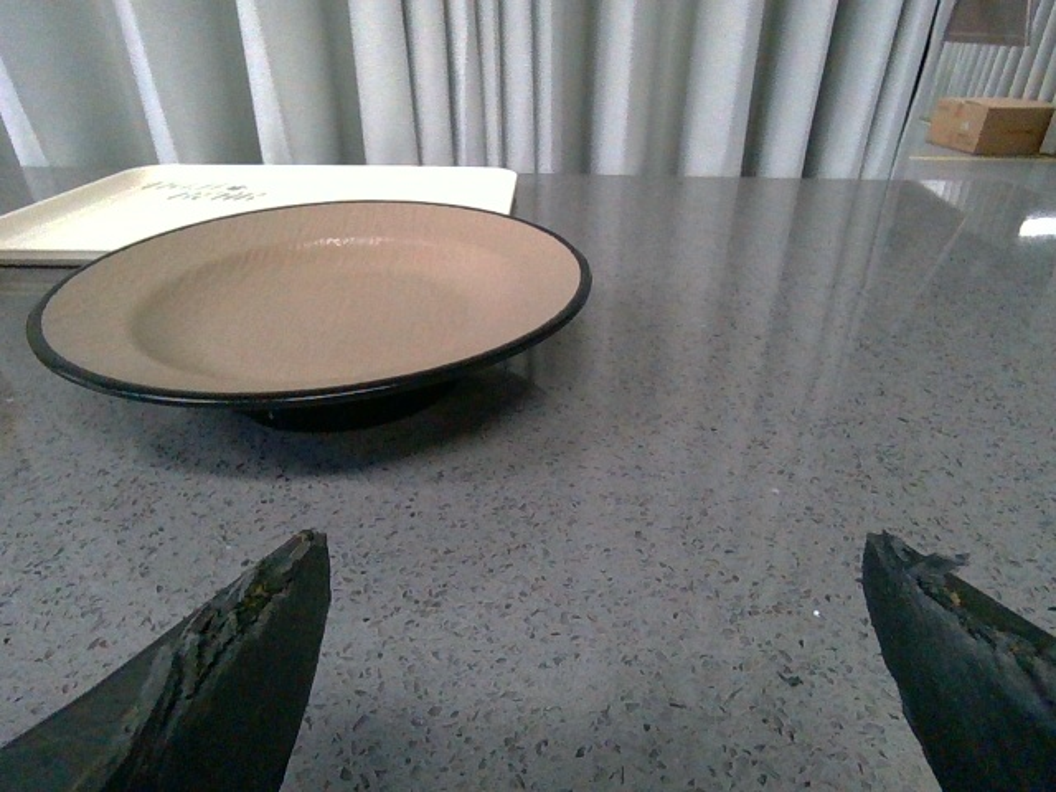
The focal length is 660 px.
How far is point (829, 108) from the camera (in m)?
0.675
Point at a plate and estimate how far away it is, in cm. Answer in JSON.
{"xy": [315, 297], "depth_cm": 33.2}
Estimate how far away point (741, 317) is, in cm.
37.1
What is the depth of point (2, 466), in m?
0.241
